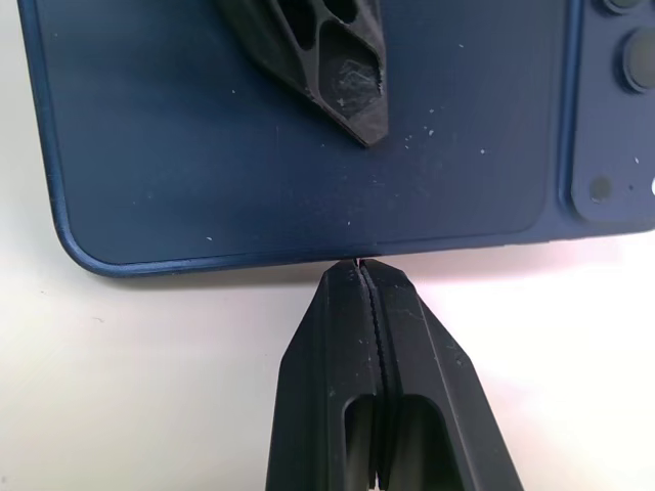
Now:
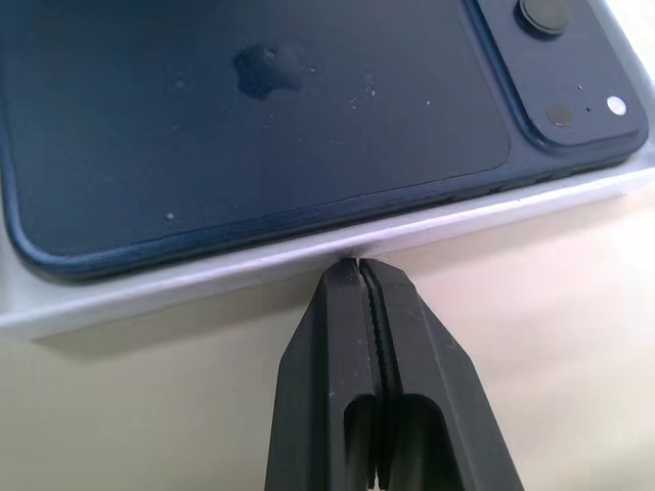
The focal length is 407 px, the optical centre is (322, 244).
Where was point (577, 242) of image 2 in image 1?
out of view
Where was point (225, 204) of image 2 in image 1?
moved
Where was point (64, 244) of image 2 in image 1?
moved
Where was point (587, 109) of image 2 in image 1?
moved
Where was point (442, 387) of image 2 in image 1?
on the gripper
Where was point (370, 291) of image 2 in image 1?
on the gripper
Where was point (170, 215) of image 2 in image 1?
moved
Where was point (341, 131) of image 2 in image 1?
moved
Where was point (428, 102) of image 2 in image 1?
moved
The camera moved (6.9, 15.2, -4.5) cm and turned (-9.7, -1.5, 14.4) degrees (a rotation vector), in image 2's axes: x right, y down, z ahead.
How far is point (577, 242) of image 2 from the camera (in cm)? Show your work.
Match in image 1: out of view, so can't triangulate
Depth by eye ≈ 12.2 cm
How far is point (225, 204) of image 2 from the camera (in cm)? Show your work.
Match in image 1: it moved, so can't triangulate
Depth by eye ≈ 8.3 cm
